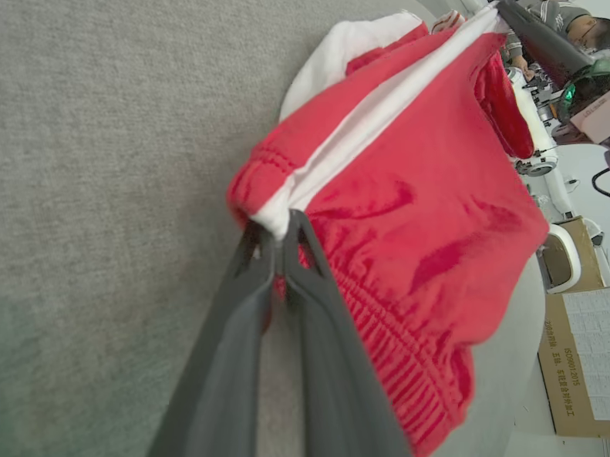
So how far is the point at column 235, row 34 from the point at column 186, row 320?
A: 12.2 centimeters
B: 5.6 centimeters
A: 12.2 centimeters
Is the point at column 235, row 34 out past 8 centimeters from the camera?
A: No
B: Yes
B: Yes
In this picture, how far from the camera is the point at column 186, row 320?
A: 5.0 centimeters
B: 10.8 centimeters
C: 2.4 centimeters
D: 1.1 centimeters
B: 10.8 centimeters
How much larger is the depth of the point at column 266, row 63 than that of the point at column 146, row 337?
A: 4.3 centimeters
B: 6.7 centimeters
B: 6.7 centimeters
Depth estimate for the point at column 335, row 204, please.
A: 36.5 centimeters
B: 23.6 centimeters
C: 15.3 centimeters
C: 15.3 centimeters
